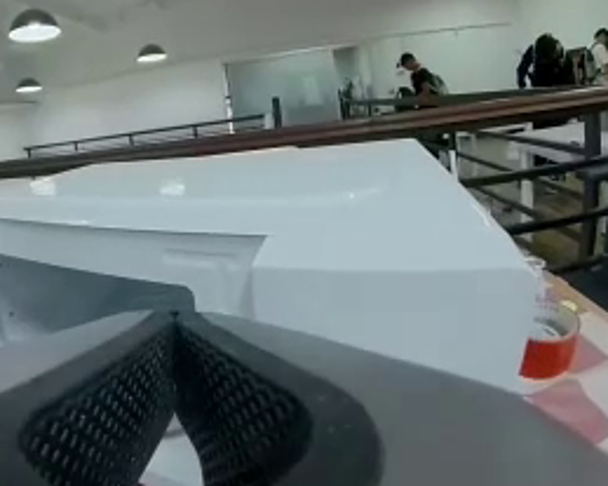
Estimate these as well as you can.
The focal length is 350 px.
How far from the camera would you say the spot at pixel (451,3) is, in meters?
roughly 4.916 meters
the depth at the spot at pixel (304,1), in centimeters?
roughly 485.2 centimeters
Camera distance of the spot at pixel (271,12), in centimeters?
roughly 488.5 centimeters
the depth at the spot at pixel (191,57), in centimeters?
roughly 498.1 centimeters
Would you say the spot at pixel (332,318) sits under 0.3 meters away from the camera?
yes
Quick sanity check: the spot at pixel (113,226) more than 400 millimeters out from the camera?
no
